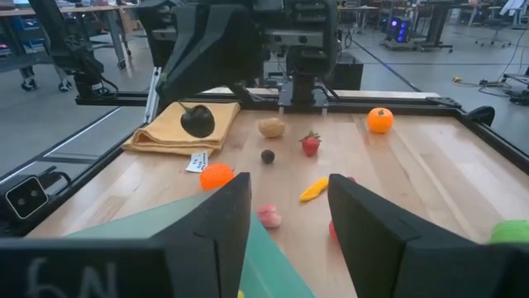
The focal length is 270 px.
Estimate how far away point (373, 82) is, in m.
3.488
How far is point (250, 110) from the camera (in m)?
0.693
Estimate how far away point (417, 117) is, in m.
0.645
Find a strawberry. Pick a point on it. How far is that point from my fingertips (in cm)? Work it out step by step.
Where the fingertips would meet: at (289, 192), depth ~ 10.9 cm
Strawberry: at (311, 141), depth ~ 49.0 cm
Forward = object depth - fingertip depth = 49.0 - 10.9 = 38.1 cm
Right of the fingertips ~ 7.7 cm
Down from the fingertips ~ -2.8 cm
Distance = sqrt(forward**2 + right**2 + down**2) = sqrt(38.1**2 + 7.7**2 + (-2.8)**2) = 39.0 cm
